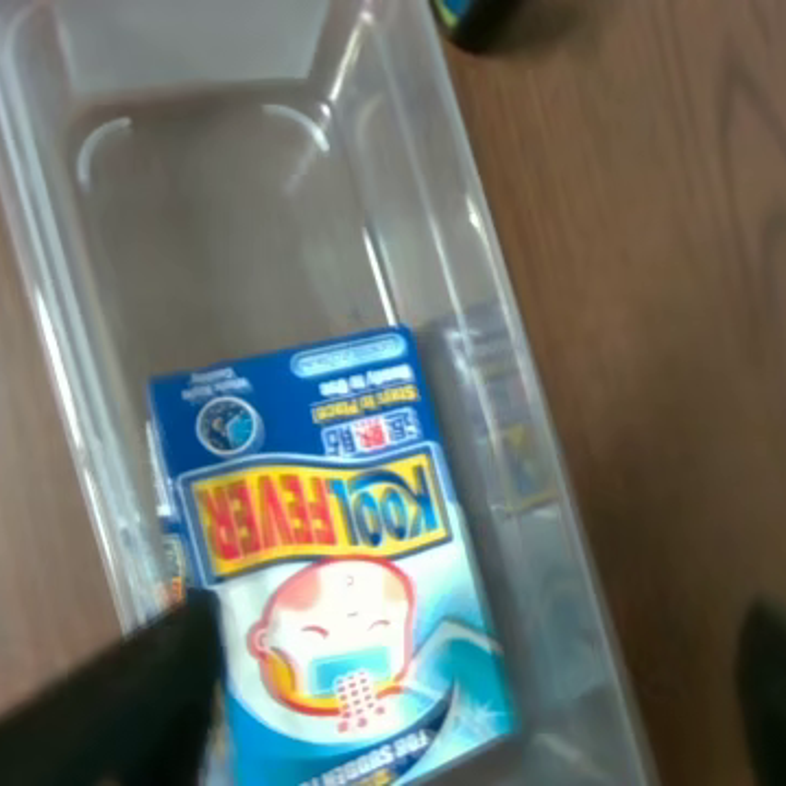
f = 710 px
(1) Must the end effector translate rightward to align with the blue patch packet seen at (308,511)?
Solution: Nope.
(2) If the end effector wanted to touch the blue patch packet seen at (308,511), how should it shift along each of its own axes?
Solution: 2.6 inches left / 3.2 inches down / 5.9 inches forward.
